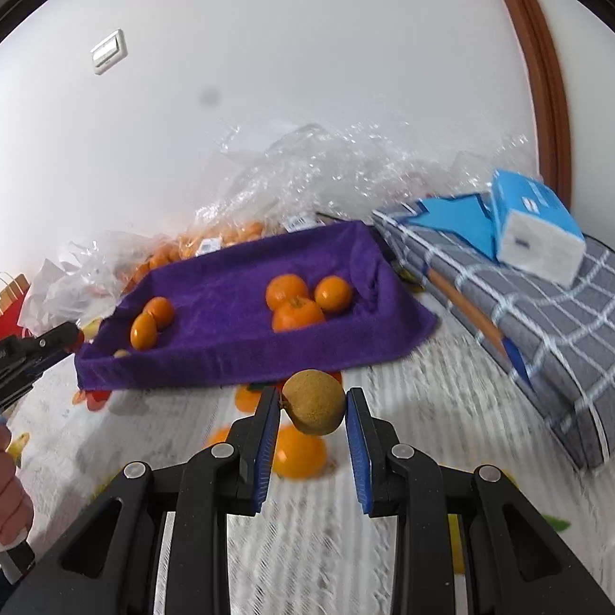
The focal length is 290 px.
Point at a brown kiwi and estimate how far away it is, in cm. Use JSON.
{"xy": [314, 408], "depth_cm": 10.9}
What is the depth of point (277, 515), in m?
0.138
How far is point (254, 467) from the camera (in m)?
0.073
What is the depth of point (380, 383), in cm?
19.7
